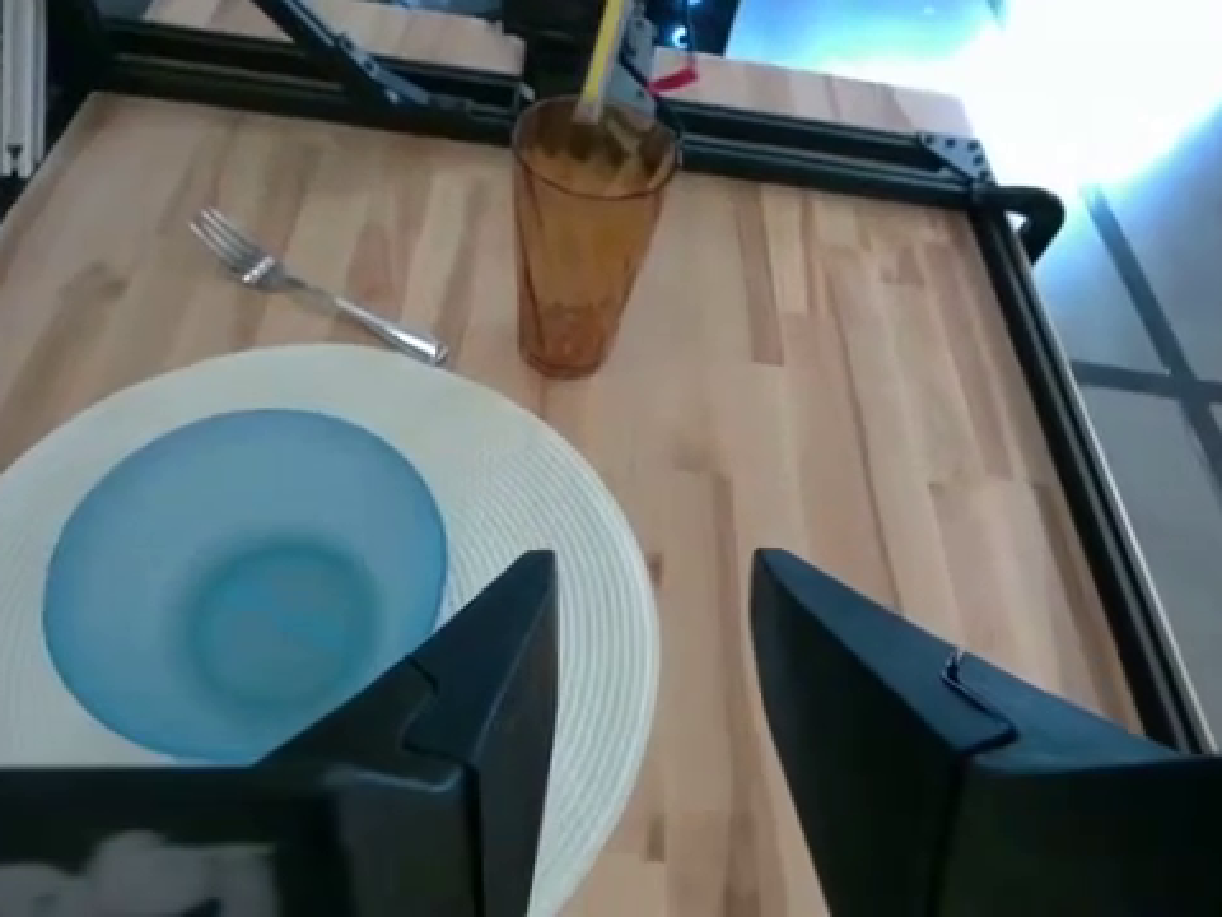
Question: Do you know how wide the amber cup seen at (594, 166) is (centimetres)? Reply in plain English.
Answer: The true width of the amber cup seen at (594, 166) is 7.3 cm.

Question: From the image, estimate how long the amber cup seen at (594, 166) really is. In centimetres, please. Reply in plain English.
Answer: The actual length of the amber cup seen at (594, 166) is close to 15.9 cm.

